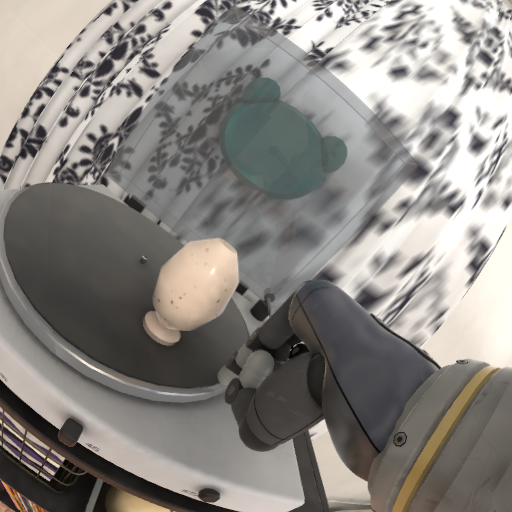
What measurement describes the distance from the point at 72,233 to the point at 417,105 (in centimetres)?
61.1

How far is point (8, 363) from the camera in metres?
0.09

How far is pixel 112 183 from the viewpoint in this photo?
16.96 inches

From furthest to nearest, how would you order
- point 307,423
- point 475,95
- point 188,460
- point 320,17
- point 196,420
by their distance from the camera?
1. point 475,95
2. point 320,17
3. point 196,420
4. point 188,460
5. point 307,423

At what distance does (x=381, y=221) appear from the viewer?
474 mm

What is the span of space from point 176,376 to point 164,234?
0.816 ft

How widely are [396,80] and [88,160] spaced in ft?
2.10

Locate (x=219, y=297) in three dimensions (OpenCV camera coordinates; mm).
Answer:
(-23, 26, 165)

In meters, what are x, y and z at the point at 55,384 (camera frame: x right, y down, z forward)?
(-0.106, 0.068, 0.100)

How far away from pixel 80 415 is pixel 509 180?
912 mm

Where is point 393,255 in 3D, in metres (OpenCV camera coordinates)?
(0.289, -0.001, 0.506)

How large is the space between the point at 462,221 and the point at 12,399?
0.78 meters

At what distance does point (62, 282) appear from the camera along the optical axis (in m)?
0.14

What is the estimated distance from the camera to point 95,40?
0.36 metres

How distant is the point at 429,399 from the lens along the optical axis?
0.164 ft

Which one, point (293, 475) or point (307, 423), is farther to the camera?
point (293, 475)

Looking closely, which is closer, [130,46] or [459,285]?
[130,46]

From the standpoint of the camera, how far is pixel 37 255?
5.53 inches

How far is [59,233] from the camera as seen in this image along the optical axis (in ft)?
0.59

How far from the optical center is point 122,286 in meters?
0.20

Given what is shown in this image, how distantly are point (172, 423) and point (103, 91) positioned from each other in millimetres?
563

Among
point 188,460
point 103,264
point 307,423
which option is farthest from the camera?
point 103,264

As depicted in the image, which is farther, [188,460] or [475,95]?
[475,95]
